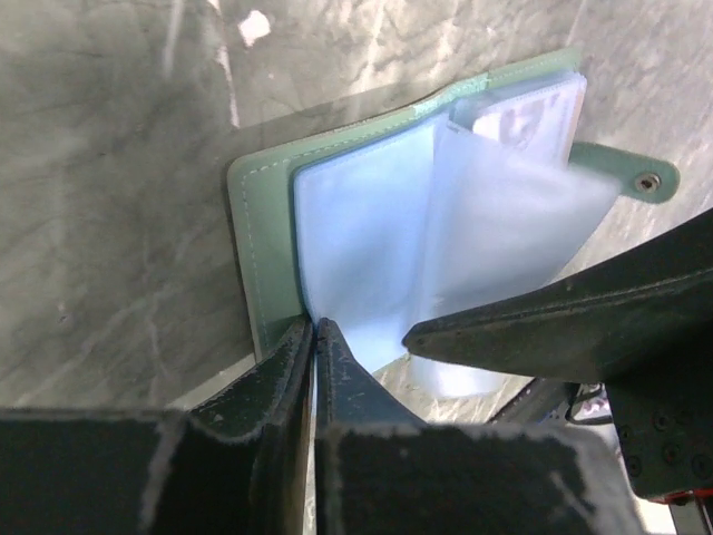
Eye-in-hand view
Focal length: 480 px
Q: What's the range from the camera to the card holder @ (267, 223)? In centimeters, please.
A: Somewhere near 12.8cm.
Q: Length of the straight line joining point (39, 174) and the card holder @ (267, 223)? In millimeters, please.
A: About 54mm, straight-line.
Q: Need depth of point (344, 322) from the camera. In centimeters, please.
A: 16.5cm, roughly.
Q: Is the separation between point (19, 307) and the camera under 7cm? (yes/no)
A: No
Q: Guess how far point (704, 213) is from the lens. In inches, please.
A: 5.1in.
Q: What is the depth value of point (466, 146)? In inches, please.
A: It's about 6.4in away.
